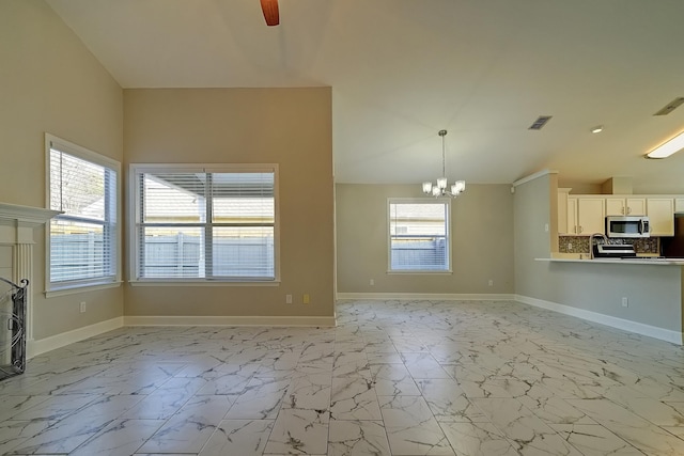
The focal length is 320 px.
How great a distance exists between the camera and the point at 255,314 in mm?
4449

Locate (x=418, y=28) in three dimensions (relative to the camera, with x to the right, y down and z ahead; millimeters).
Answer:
(847, -2216, 3527)

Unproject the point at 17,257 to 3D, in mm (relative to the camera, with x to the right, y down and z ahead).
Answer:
(-3138, 290, 3078)

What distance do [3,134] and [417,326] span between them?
504cm

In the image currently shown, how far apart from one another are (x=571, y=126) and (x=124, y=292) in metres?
7.08

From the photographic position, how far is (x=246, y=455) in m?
1.67

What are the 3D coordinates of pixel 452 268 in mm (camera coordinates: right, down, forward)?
(2363, 868, 6797)

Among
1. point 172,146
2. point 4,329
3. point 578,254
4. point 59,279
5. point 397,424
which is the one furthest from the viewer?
point 578,254

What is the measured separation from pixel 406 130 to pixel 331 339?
3.39m

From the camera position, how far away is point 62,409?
85.0 inches

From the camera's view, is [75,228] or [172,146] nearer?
[75,228]

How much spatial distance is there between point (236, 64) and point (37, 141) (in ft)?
7.59

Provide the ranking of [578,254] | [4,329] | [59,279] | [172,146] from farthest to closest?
[578,254] → [172,146] → [59,279] → [4,329]

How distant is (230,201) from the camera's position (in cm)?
455

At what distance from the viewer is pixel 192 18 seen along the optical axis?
3568mm

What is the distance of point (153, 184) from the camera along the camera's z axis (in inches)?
179

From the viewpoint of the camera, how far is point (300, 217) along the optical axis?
444 cm

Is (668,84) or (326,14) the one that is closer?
(326,14)

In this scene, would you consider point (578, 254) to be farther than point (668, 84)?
Yes

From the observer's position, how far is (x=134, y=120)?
450cm

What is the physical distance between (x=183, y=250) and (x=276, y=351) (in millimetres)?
2217

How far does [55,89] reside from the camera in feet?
11.5

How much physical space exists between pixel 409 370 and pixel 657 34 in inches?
177
